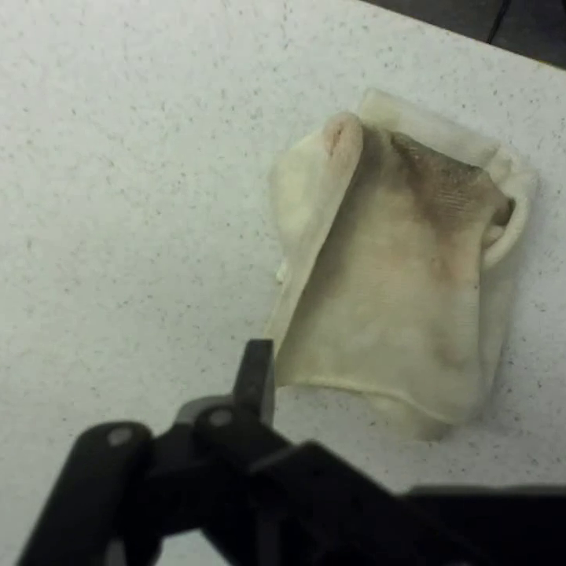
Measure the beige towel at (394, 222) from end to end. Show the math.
Actual span: about 15.3 cm
Edge pixels: (358, 392), (418, 110)
Apparent span = sqrt((418 - 358)^2 + (392 - 110)^2) = 288 px
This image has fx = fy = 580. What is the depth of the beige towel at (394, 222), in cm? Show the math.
Distance = focal length * actual span / apparent span = 580 * 15.3 / 288 = 30.8 cm
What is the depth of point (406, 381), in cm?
30.9
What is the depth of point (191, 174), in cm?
31.4
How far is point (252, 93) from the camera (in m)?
0.301
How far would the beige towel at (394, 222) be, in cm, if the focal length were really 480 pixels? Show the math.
Distance = focal length * actual span / apparent span = 480 * 15.3 / 288 = 25.5 cm
